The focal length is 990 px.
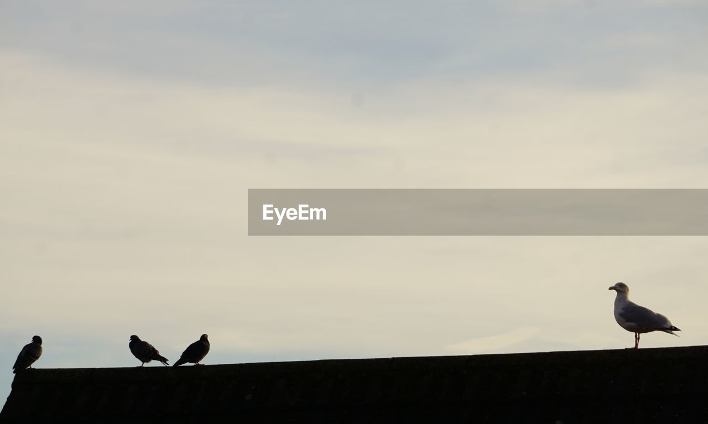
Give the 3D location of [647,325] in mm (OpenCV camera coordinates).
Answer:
(6042, 2335, 20312)

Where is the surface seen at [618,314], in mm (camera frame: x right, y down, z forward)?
(5676, 2206, 21156)

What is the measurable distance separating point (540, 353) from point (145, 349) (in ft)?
35.9

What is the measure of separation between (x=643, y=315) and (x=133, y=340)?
11.6 m

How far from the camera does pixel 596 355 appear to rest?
14.5 m

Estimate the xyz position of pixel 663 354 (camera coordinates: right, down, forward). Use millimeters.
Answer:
(4475, 2064, 14266)

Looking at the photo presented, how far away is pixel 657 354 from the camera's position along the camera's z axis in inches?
563

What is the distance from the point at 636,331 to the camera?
2078 centimetres

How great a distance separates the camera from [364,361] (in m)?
15.6

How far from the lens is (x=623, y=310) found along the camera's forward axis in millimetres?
21031

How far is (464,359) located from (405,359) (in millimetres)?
946

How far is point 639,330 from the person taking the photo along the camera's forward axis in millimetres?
20594

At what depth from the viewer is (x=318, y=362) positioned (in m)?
15.7

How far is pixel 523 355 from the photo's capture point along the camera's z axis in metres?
14.9

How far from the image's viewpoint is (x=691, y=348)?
1413 centimetres
